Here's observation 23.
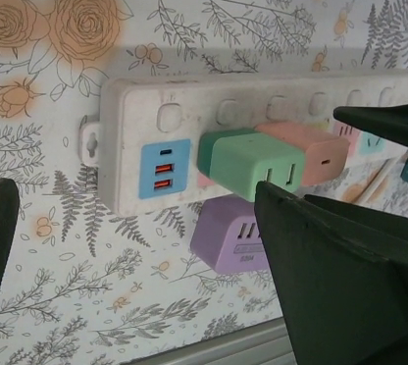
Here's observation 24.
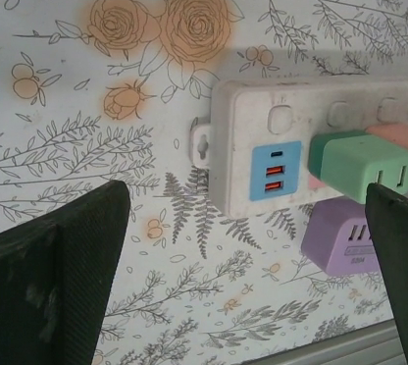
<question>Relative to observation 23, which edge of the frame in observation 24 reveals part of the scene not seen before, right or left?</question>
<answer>Left.</answer>
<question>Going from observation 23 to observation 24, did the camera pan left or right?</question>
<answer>Left.</answer>
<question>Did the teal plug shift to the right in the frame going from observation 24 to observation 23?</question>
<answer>No.</answer>
